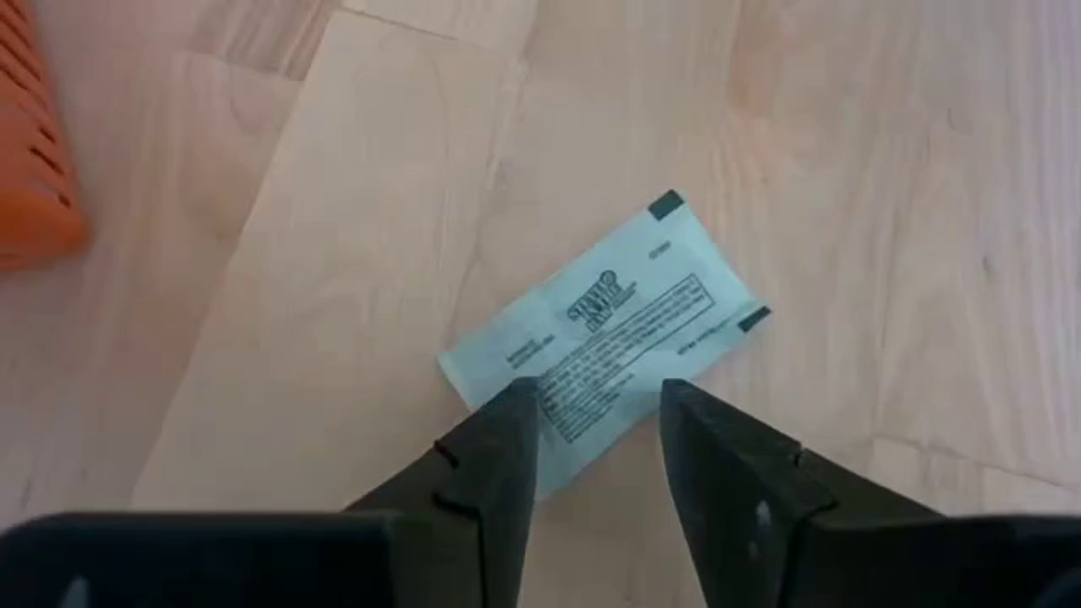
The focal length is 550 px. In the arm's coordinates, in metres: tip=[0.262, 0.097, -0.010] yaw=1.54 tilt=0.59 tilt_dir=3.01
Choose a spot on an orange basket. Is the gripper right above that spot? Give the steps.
Orange basket: pixel (43, 220)
Going straight down, the gripper lands at: (598, 403)
Error right in the picture ≈ -0.101 m
Error up in the picture ≈ 0.030 m
Picture right, in the arm's axes = (cos(yaw), sin(yaw)) = (cos(1.54), sin(1.54)) = (0.031, 1.000)
Picture up, in the arm's axes = (-sin(yaw), cos(yaw)) = (-1.000, 0.031)
Move = error right × picture right + error up × picture up = -0.101 × (0.031, 1.000) + 0.030 × (-1.000, 0.031) = (-0.033, -0.100) m
Goal = tip + move = (0.262, 0.097) + (-0.033, -0.100) = (0.229, -0.003) m
Length of the move = √((-0.033)² + (-0.100)²) = 0.105 m
Lined up (within 0.02 m)? 0.105 ≥ 0.02, so no
